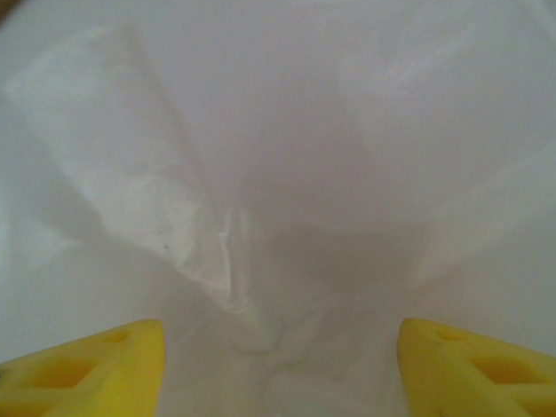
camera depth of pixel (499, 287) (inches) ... 3.3
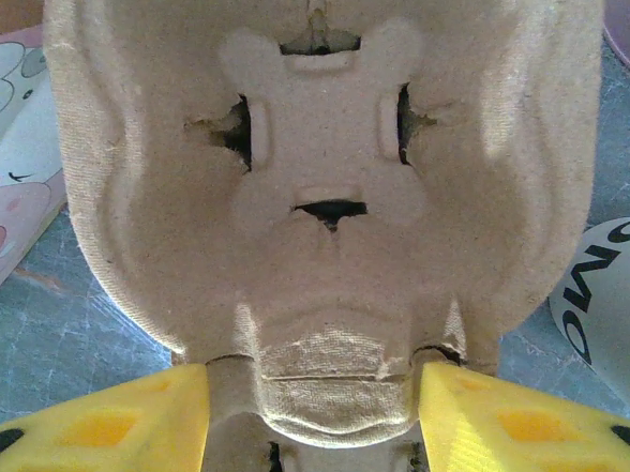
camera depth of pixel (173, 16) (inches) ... 3.6
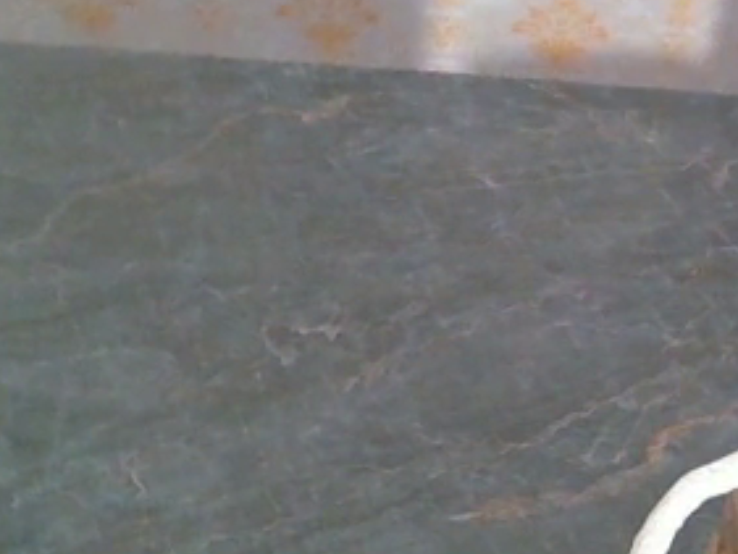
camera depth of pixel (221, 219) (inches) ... 22.0
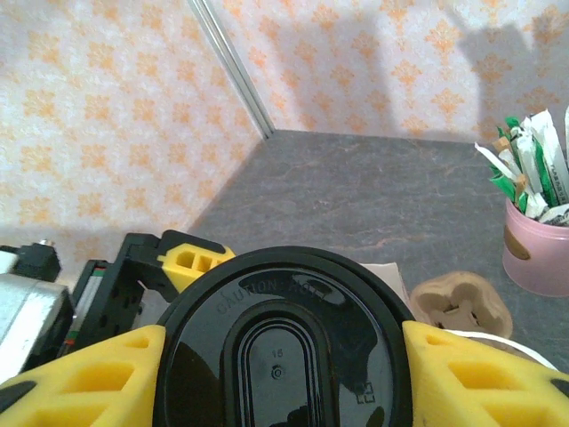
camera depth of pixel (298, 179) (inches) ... 32.7
